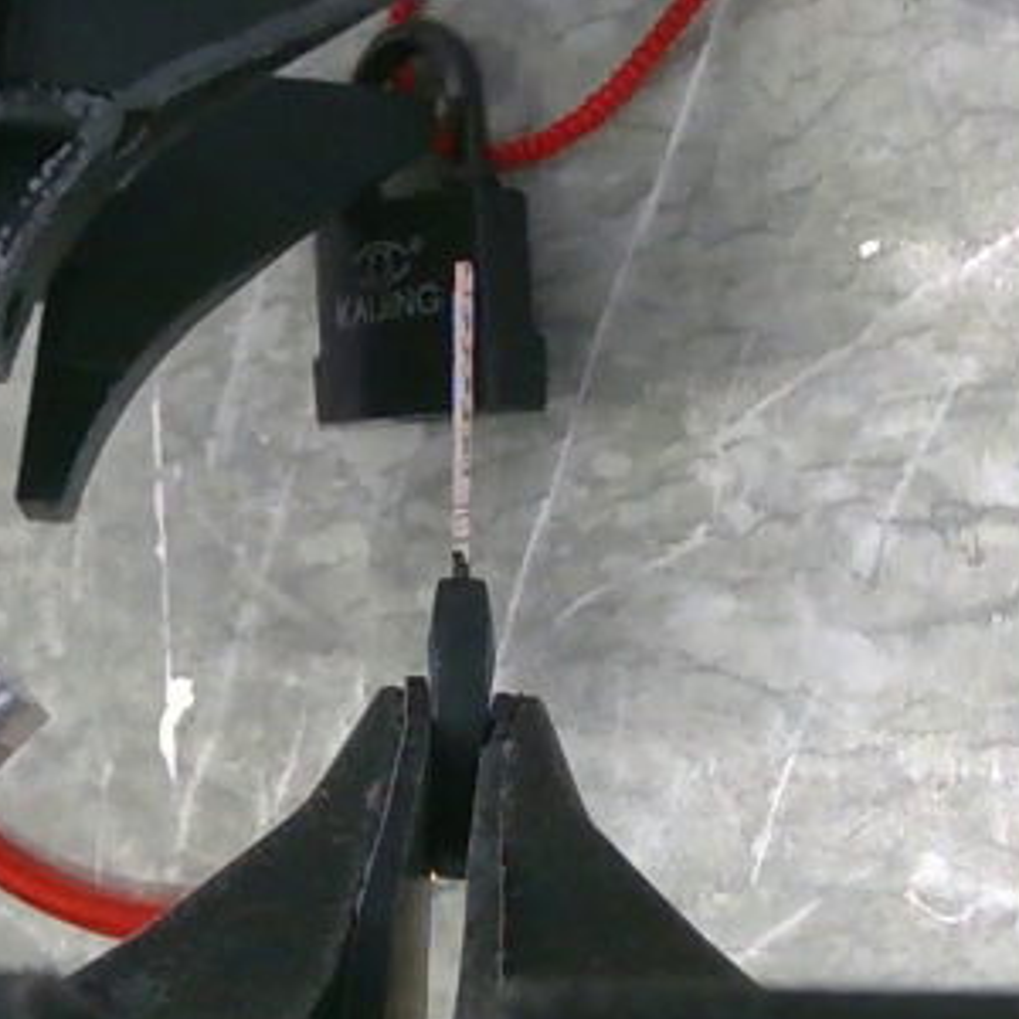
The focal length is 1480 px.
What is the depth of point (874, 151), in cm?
27.6
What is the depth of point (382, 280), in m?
0.320
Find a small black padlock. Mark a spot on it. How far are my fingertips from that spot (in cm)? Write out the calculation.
Where the fingertips would meet: at (465, 719), depth ≈ 14.9 cm
Small black padlock: at (439, 219), depth ≈ 31.2 cm
Forward = object depth − fingertip depth = 31.2 − 14.9 = 16.3 cm
Right of the fingertips ≈ -1.2 cm
Down from the fingertips ≈ -8.5 cm
Straight-line distance = √(forward² + right² + down²) = √(16.3² + (-1.2)² + (-8.5)²) = 18.4 cm
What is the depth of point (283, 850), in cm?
9.8
